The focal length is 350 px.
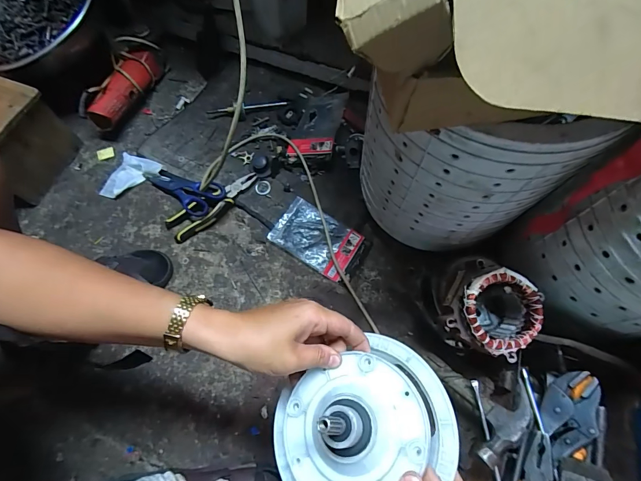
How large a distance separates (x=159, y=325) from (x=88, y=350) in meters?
0.421

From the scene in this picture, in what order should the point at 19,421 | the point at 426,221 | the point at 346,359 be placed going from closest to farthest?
1. the point at 346,359
2. the point at 426,221
3. the point at 19,421

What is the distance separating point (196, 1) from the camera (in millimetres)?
767

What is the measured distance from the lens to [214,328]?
28.6 cm

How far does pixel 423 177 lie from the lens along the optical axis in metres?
0.404

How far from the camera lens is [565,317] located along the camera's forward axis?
1.615ft

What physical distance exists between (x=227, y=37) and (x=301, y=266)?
1.759 ft

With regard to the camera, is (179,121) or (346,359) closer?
(346,359)

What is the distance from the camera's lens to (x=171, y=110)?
31.28 inches

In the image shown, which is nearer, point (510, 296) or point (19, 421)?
point (510, 296)

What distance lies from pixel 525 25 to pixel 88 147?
0.845 meters

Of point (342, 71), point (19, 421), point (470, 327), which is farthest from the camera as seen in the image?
point (342, 71)

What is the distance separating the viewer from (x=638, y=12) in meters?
0.227

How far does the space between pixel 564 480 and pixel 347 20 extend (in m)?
0.525

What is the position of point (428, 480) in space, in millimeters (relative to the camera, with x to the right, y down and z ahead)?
(83, 184, 266)

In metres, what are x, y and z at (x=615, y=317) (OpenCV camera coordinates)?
(0.354, 0.093, 0.418)

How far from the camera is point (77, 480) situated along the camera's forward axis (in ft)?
1.741

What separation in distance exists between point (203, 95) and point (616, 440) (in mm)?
941

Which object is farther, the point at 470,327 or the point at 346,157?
the point at 346,157

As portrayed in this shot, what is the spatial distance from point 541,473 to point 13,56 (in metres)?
1.105

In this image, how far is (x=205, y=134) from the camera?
0.753 metres

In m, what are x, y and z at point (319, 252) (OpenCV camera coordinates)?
(-0.003, 0.023, 0.641)

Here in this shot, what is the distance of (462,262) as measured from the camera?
0.504 metres
